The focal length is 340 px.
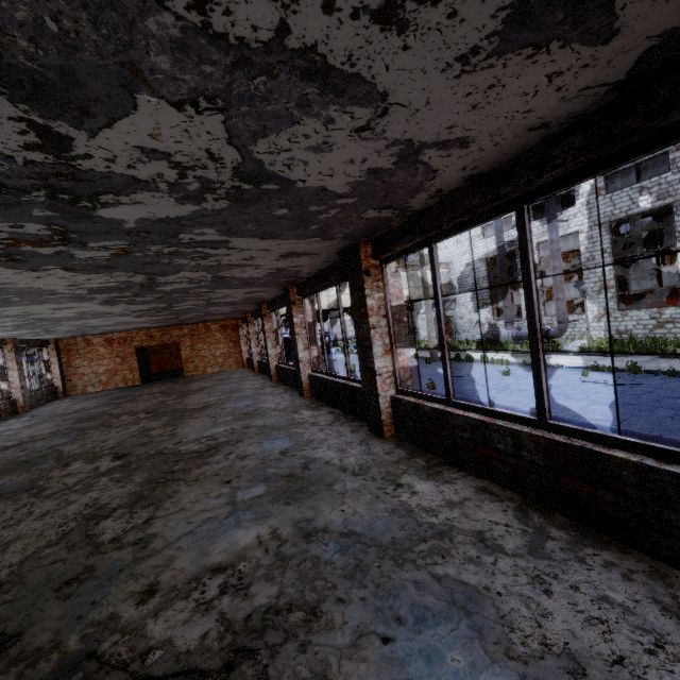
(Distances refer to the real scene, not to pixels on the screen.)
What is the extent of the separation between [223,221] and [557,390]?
39.1ft

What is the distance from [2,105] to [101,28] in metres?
0.77

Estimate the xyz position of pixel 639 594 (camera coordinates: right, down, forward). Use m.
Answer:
(1.90, 1.62, 2.16)

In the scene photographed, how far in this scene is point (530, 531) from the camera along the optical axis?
2883mm

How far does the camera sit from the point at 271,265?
6270 millimetres

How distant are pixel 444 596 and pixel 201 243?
172 inches

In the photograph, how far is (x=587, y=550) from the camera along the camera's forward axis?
8.48 ft

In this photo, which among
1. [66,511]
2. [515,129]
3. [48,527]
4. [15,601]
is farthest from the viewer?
[66,511]

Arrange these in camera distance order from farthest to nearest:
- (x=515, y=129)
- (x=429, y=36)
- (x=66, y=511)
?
1. (x=66, y=511)
2. (x=515, y=129)
3. (x=429, y=36)

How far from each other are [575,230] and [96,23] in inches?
1011

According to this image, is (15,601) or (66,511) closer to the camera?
(15,601)

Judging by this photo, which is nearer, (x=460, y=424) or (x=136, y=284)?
(x=460, y=424)

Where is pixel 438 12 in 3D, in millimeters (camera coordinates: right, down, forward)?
(415, -1384, 1436)

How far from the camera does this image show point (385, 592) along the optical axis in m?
2.45

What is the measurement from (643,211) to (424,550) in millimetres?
23130

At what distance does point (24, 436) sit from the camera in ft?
31.6

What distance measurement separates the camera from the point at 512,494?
347cm

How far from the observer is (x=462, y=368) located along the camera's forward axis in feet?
59.2

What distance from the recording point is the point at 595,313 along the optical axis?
2062cm

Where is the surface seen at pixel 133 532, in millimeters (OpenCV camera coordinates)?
(-2254, 2104, 3709)

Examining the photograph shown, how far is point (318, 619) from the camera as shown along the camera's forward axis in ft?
7.52

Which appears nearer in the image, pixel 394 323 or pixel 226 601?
pixel 226 601

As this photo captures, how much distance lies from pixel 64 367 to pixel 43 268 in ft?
61.1
